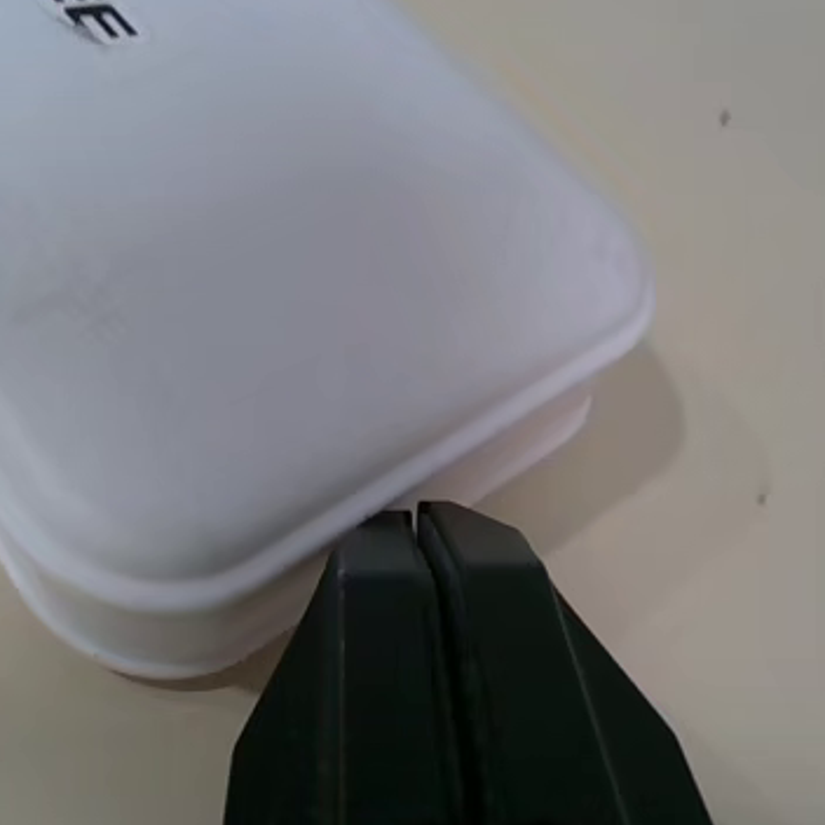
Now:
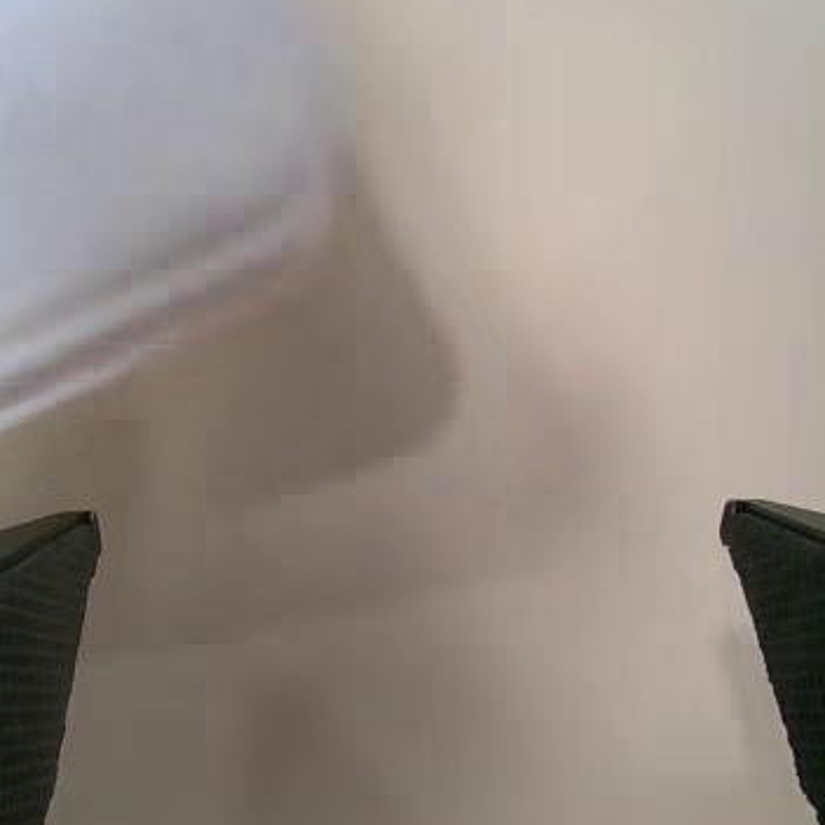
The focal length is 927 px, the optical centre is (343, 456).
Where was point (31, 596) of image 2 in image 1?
on the gripper
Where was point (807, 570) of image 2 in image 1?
on the gripper
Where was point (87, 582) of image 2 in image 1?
on the gripper
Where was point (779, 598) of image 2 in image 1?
on the gripper
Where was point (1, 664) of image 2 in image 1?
on the gripper
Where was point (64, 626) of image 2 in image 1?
on the gripper
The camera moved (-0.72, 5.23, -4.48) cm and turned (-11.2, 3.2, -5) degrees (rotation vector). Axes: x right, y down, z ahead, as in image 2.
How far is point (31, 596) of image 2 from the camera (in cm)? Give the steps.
In image 1: it moves with the camera, so can't triangulate
Estimated depth: about 8.1 cm
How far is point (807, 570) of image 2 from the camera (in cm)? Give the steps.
In image 1: it moves with the camera, so can't triangulate
Estimated depth: about 8.5 cm
